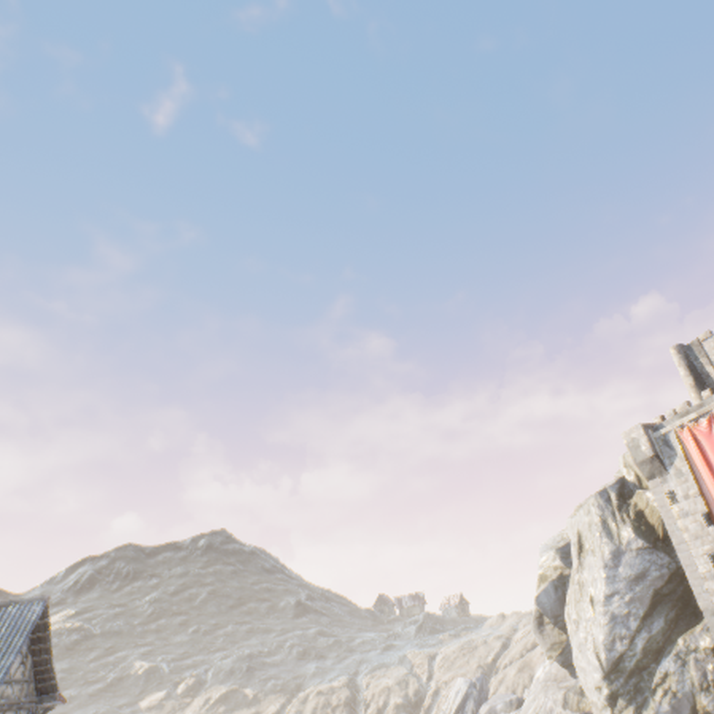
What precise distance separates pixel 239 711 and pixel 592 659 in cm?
5513

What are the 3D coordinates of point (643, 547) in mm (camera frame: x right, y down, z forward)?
(16727, 11094, 28066)

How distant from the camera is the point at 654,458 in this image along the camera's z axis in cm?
2625

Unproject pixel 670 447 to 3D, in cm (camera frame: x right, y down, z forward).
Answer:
(1702, 492, 2582)

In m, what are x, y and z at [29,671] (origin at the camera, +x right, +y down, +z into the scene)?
(-11.06, 10.83, 19.26)

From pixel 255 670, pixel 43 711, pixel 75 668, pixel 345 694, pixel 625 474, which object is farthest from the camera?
pixel 75 668

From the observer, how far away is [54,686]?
19849 mm

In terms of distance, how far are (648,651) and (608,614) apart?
2.52 m

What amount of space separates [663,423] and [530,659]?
42838 millimetres

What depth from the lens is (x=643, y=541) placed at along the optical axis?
28145 millimetres

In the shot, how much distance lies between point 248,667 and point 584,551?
6473cm

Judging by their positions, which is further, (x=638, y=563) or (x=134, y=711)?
(x=134, y=711)

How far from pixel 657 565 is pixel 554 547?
11.9 m

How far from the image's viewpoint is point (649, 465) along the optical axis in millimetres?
26582

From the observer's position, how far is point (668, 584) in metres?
26.7

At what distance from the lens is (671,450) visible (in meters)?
25.7

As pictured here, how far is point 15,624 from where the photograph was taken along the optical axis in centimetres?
1829

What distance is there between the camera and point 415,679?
64303 mm

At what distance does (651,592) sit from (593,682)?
6.73 meters

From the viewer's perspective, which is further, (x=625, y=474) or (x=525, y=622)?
(x=525, y=622)

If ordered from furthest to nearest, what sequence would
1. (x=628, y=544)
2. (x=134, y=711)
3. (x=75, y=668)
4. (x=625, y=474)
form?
(x=75, y=668)
(x=134, y=711)
(x=625, y=474)
(x=628, y=544)

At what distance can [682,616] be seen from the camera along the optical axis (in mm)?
26291

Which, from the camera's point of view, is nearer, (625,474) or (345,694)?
(625,474)
